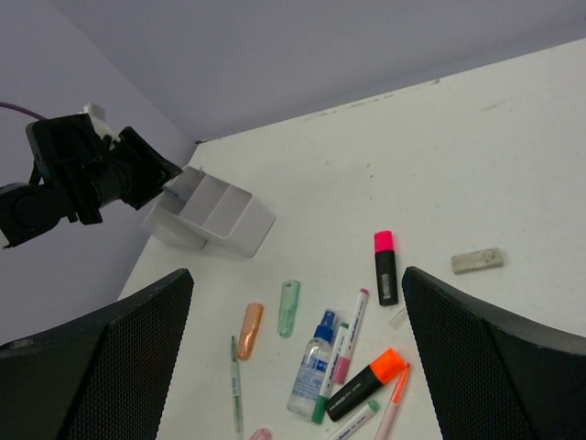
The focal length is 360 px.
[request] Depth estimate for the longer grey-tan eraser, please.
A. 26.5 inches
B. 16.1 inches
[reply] B
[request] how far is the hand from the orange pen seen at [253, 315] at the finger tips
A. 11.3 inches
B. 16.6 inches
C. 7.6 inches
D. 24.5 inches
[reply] B
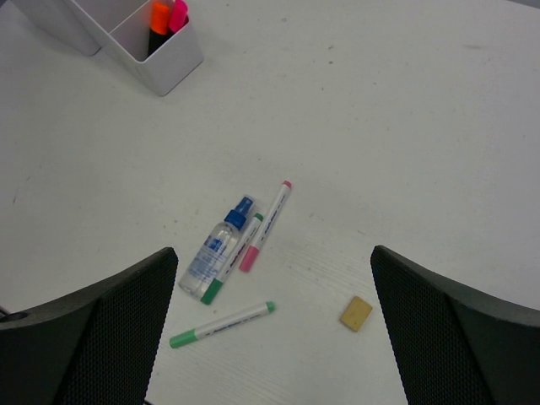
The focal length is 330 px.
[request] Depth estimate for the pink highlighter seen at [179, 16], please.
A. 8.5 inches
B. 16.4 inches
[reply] B
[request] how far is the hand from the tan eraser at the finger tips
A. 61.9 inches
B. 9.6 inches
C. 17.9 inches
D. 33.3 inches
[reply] B
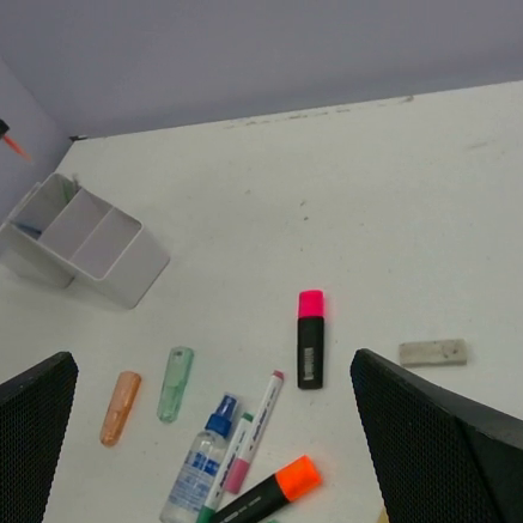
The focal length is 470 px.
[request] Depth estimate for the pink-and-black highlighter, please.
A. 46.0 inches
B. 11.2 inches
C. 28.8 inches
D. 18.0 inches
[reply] D
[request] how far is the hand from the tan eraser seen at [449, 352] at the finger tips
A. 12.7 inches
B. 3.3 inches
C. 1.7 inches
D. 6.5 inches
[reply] A
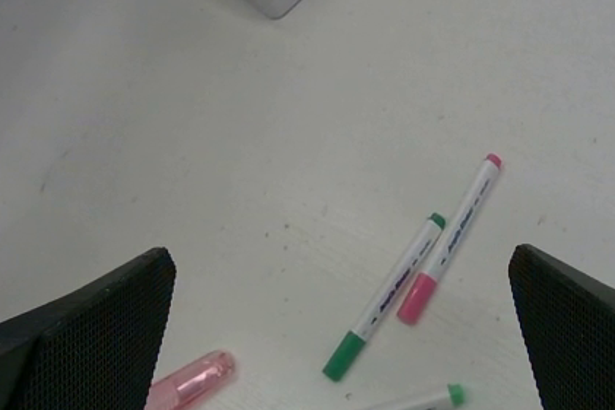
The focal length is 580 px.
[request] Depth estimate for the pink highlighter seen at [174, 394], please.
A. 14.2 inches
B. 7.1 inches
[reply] A
